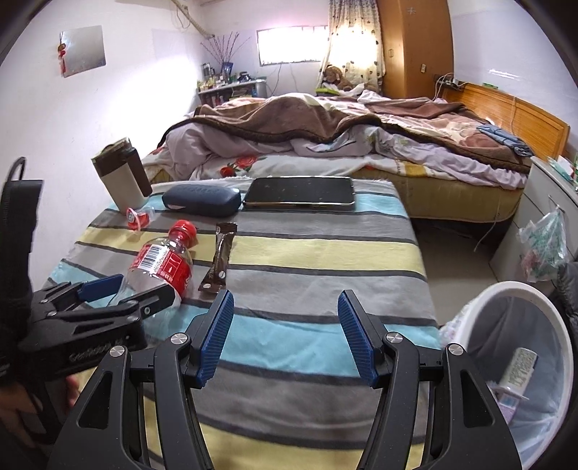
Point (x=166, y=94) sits 156.2 centimetres from the camera.
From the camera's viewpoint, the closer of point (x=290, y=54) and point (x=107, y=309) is point (x=107, y=309).
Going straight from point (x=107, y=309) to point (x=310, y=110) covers 91.3 centimetres.
